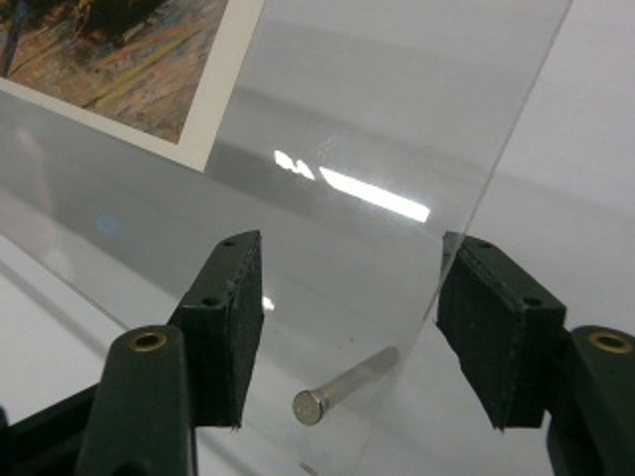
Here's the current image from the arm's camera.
Query: Please compute the straight-line distance between the spot at pixel column 332, row 179 and the spot at pixel column 260, row 163. (Unit: centimeters) Answer in JSON.
Result: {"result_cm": 4.1}
Query: What's the distance to the spot at pixel column 574, row 457 from the camera position (centimeters)? Answer in JSON.
Result: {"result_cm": 6.4}
Query: How far is it from the spot at pixel column 82, row 211 over to the spot at pixel column 564, row 195 (centimeters)? Answer in JSON.
Result: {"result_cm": 23.8}
Query: Quick one: depth of the spot at pixel column 332, row 179 (centimeters)? Answer in JSON.
Result: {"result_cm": 22.1}
Query: More than 47 centimetres between the camera and the spot at pixel column 564, row 195? Answer in JSON.
Result: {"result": false}
Query: For this image, determine the depth of the spot at pixel column 328, row 125. (Unit: centimeters) Answer in JSON.
Result: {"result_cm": 24.9}
Query: Is the camera more than 10 centimetres away from the spot at pixel column 260, row 163? Answer in JSON.
Result: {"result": true}
